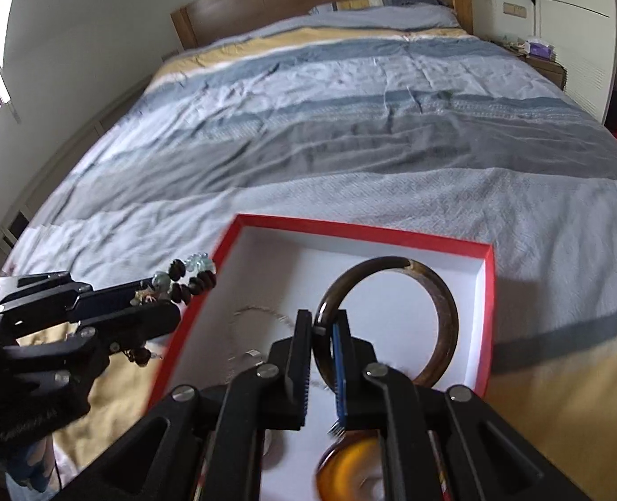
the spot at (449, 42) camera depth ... 0.669 meters
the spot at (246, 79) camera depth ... 0.710 meters
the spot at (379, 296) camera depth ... 0.193 meters
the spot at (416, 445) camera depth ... 0.048 meters
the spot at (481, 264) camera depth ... 0.166 meters
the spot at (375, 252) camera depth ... 0.204 meters
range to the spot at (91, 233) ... 0.378 meters
